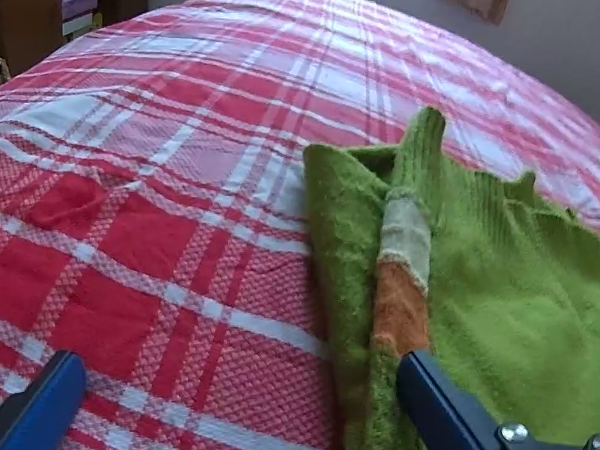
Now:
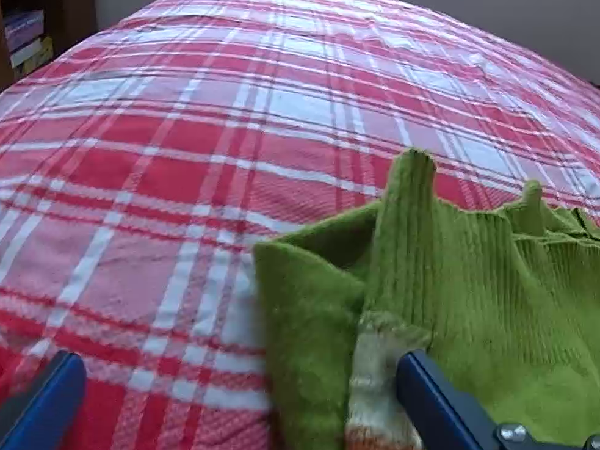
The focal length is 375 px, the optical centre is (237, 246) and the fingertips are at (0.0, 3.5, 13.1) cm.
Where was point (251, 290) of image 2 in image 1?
[297, 184]
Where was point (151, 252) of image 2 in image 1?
[223, 147]
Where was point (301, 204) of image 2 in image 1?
[338, 142]
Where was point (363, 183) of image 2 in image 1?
[387, 142]
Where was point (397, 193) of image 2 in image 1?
[416, 128]
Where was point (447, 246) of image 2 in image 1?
[448, 181]
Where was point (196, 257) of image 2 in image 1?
[258, 154]
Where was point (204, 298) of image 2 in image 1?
[262, 179]
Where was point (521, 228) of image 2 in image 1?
[513, 196]
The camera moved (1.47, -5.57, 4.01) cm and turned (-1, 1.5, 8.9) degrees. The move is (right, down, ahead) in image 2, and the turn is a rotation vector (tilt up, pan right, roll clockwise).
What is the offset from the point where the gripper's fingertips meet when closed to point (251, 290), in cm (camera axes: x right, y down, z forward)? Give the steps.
In image 1: (297, 184)
Lens distortion: small
Without the rotation = (297, 184) rotated by (1, -1.5, -8.9) degrees = (276, 170)
Disparity in y = 170 - 290 = -120 px
Pixels from centre = 170 - 246 = -76 px
Depth = (focal length · move down - pixels from centre · move ahead) / disparity = (375 · (-5.57) - (-76) · 4.01) / (-120) = (-2088.75 - (-304.76)) / (-120) = -1783.99 / (-120) = 14.9 cm
Right of the camera = (x - centre x) · depth / focal length = (251 - 237) · 14.9 / 375 = 0.6 cm
Down from the camera = (y - centre y) · depth / focal length = (290 - 246) · 14.9 / 375 = 1.7 cm
Offset = (right, down, depth) - fingertips = (0.6, 1.7, 14.9) - (0.0, 3.5, 13.1) = (0.6, -1.8, 1.8) cm
Between the fingers? no
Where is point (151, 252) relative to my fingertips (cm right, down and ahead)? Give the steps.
In image 1: (223, 147)
Lens distortion: small
Without the rotation = (223, 147) rotated by (1, -1.5, -8.9) degrees = (197, 144)
Disparity in y = 144 - 252 = -108 px
Pixels from centre = 144 - 246 = -102 px
Depth = (focal length · move down - pixels from centre · move ahead) / disparity = (375 · (-5.57) - (-102) · 4.01) / (-108) = (-2088.75 - (-409.02)) / (-108) = -1679.73 / (-108) = 15.6 cm
Right of the camera = (x - centre x) · depth / focal length = (151 - 237) · 15.6 / 375 = -3.6 cm
Down from the camera = (y - centre y) · depth / focal length = (252 - 246) · 15.6 / 375 = 0.2 cm
Offset = (right, down, depth) - fingertips = (-3.6, 0.2, 15.6) - (0.0, 3.5, 13.1) = (-3.6, -3.3, 2.5) cm
Between the fingers? no
